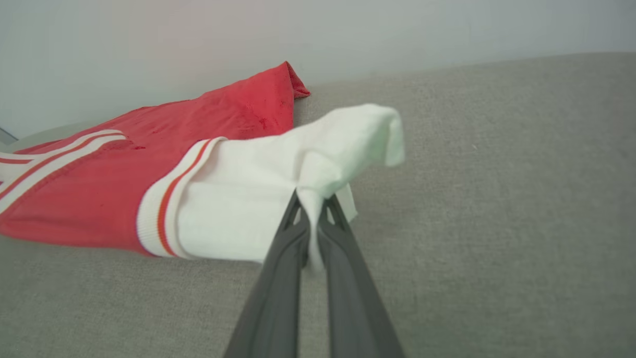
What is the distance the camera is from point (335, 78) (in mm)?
465

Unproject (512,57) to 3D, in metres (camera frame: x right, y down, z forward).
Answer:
(0.316, -0.199, 0.410)

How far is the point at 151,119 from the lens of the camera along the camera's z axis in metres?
0.337

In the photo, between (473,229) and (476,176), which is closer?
(473,229)

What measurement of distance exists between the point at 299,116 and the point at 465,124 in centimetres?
15.9

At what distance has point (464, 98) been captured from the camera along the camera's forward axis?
0.244 m

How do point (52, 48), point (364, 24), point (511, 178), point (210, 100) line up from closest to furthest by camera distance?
point (511, 178)
point (210, 100)
point (364, 24)
point (52, 48)

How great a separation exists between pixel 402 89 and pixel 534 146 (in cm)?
13.0

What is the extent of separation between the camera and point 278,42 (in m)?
0.422

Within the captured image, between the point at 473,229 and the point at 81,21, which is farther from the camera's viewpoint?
the point at 81,21

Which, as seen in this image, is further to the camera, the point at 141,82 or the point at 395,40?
the point at 141,82

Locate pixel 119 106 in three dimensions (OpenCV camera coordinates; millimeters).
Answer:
(-454, -167, 558)

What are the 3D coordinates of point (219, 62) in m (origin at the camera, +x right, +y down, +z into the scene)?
(-0.180, -0.213, 0.458)

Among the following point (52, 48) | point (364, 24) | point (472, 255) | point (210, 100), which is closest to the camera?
point (472, 255)

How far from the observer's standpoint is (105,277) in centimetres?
19.5

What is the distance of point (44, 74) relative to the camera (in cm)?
50.2

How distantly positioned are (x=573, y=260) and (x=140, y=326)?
0.278 metres

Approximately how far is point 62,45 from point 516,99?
0.725 metres

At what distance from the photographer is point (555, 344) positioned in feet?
0.412

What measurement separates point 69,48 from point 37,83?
17.6cm

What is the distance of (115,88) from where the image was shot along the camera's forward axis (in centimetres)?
52.2

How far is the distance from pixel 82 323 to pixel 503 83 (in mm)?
418

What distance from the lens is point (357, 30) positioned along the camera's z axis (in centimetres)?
39.8
